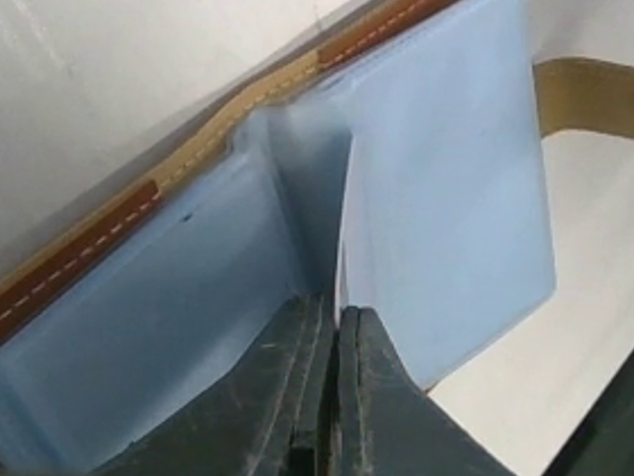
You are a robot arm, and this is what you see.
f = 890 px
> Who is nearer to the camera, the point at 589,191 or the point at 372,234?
the point at 372,234
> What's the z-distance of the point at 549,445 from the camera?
about 30.0 cm
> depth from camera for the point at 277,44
about 16.3 cm
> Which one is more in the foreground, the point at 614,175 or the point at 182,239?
the point at 182,239
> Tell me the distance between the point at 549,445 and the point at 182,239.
about 19.8 cm
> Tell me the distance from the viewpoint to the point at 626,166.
about 27.8 cm
